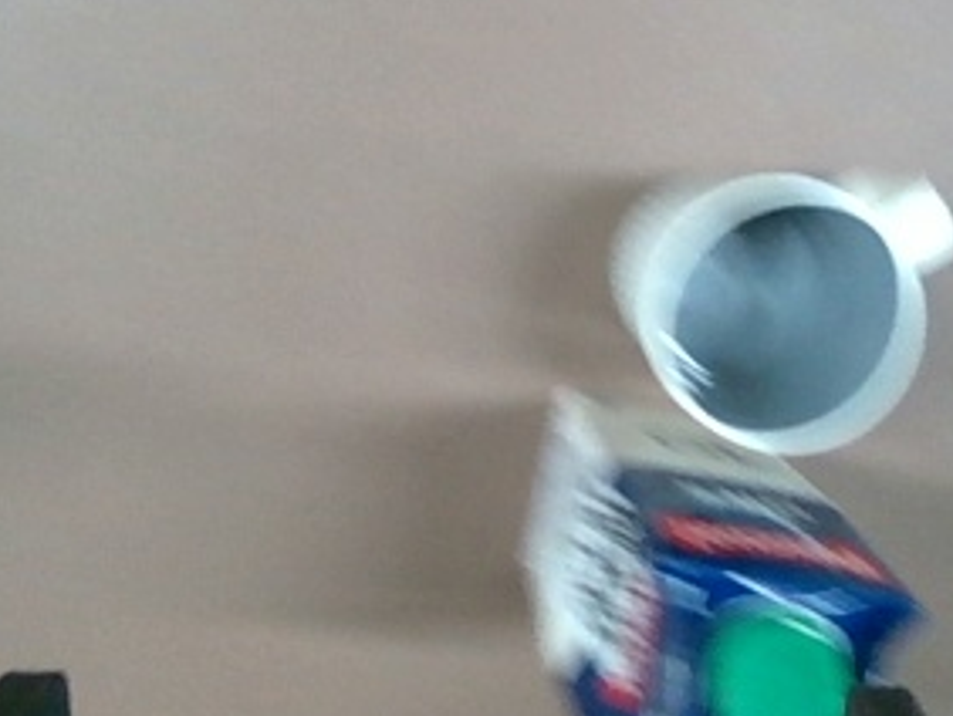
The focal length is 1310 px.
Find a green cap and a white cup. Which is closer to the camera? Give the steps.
Green cap: pixel (775, 660), depth ≈ 30.2 cm
White cup: pixel (768, 288), depth ≈ 49.2 cm
Compare the depths: 30.2 < 49.2
Answer: green cap
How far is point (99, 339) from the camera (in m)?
0.475
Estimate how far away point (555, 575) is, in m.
0.434
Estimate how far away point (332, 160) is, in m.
0.475
